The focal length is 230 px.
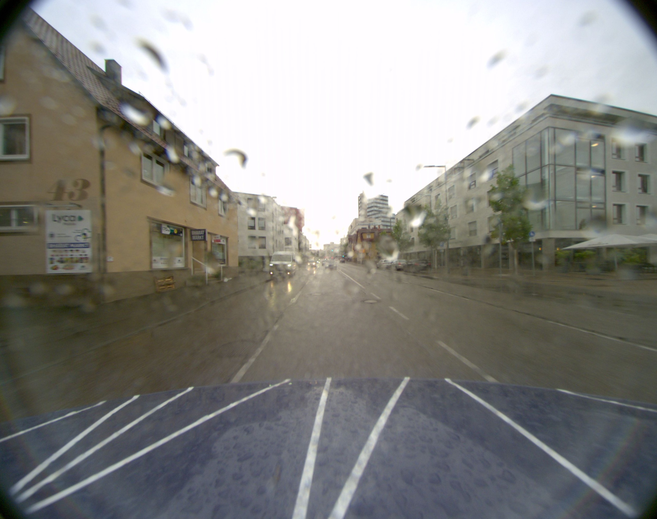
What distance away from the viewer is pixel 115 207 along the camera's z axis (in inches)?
347

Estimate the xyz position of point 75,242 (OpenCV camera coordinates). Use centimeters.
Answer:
(-884, -67, 803)

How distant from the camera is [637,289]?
1134cm

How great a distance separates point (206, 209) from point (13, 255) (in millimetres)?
8568

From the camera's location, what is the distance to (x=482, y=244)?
2776 cm

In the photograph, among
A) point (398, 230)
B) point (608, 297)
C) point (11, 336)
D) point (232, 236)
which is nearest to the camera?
point (11, 336)

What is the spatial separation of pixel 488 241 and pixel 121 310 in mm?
31974

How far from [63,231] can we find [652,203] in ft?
142

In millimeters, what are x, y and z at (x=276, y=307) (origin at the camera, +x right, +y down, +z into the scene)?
(-1969, 1659, 8476)

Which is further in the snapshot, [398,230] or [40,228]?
[398,230]

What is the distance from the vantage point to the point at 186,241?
13164 millimetres

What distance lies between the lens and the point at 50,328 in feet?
20.1

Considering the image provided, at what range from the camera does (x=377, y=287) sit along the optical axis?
530 inches

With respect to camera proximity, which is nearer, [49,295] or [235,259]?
[49,295]

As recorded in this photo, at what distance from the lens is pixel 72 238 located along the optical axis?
8014mm

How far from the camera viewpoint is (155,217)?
1092cm

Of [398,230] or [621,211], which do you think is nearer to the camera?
[621,211]

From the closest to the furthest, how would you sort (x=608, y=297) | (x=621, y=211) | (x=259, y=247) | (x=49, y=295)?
(x=49, y=295) < (x=608, y=297) < (x=621, y=211) < (x=259, y=247)

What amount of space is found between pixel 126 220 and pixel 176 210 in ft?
10.8

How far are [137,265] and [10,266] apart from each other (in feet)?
11.2

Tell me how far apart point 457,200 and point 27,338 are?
3851 cm

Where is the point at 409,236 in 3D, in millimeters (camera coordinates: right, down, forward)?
(14523, -4623, 42139)

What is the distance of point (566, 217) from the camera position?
2323 centimetres
